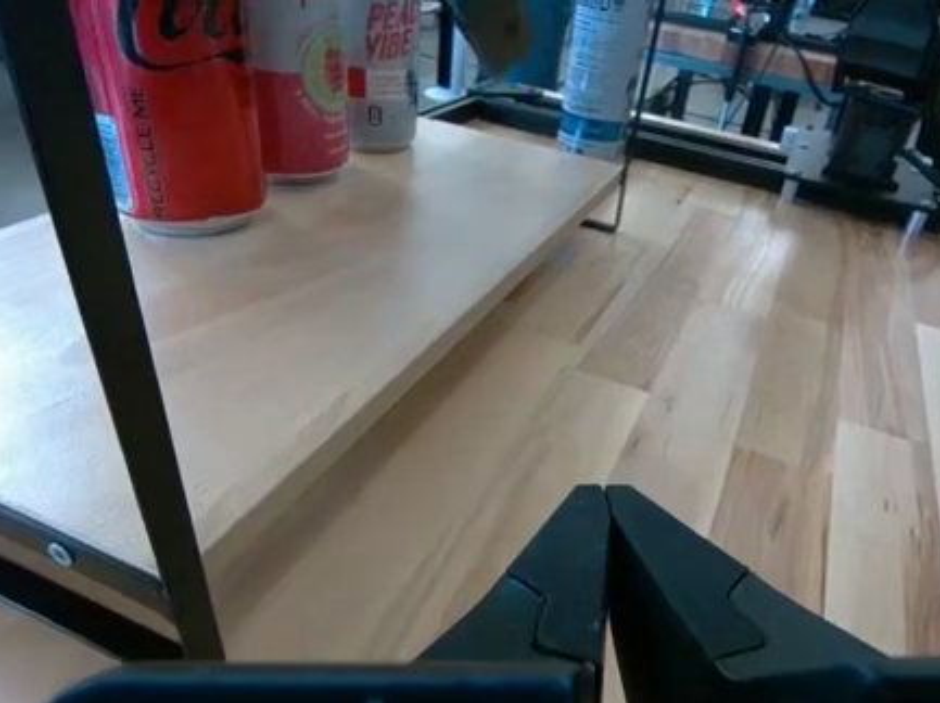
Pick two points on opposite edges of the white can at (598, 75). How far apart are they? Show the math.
Actual span: about 5.7 cm
Edge pixels: (566, 71), (637, 81)
Span in pixels = sqrt((637 - 566)^2 + (81 - 71)^2) = 72 px
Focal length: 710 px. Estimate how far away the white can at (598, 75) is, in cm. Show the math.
Distance = focal length * actual span / span in pixels = 710 * 5.7 / 72 = 56.2 cm
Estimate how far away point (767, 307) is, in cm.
43.7
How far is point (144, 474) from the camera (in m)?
0.142
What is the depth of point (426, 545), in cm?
24.3
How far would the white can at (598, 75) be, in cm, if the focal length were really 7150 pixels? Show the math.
Distance = focal length * actual span / span in pixels = 7150 * 5.7 / 72 = 566.0 cm
